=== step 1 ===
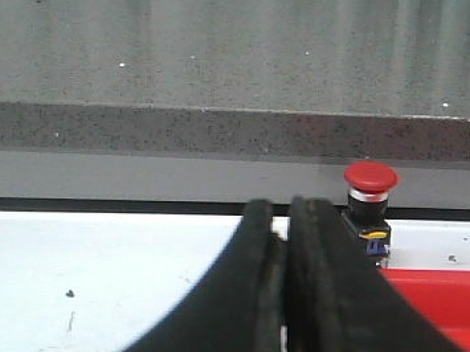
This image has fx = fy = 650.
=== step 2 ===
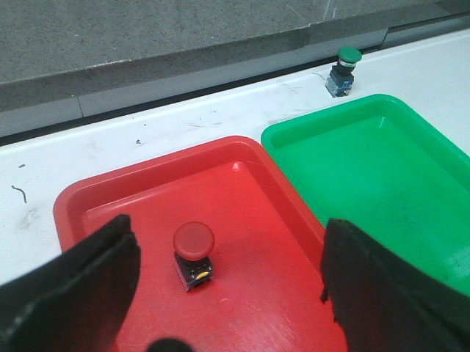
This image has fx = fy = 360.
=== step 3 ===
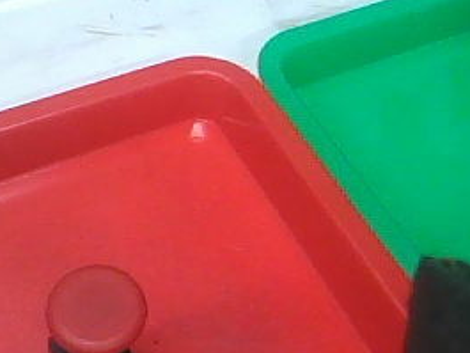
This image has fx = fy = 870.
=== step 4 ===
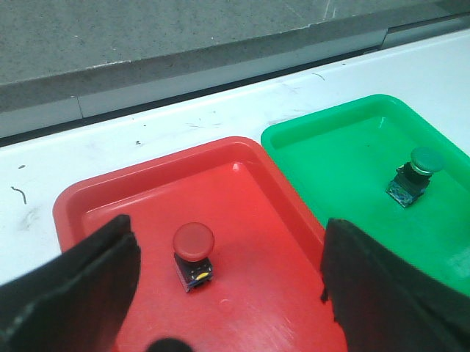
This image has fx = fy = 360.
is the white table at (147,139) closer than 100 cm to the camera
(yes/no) Yes.
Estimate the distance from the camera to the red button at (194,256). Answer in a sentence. It's 32 cm away.
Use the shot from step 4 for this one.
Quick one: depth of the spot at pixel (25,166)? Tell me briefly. 46 cm.
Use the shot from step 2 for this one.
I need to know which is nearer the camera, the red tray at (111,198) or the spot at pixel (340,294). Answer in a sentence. The spot at pixel (340,294) is the nearer one.
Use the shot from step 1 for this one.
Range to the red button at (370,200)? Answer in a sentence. I'd estimate 46 cm.
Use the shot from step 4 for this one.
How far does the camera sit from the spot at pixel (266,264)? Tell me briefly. 40 cm or so.
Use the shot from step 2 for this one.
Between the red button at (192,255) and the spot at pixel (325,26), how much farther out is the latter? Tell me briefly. Just about 28 cm.
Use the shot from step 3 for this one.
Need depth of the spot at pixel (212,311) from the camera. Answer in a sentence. It's roughly 42 cm from the lens.
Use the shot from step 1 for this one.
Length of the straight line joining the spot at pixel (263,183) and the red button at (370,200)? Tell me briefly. Roughly 12 cm.
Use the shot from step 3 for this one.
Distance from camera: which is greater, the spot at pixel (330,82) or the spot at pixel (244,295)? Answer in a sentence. The spot at pixel (330,82) is the more distant one.
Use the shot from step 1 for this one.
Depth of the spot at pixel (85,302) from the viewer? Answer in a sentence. I'd say 45 cm.
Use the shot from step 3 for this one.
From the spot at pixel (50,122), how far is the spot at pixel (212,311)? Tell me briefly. Straight line: 13 cm.
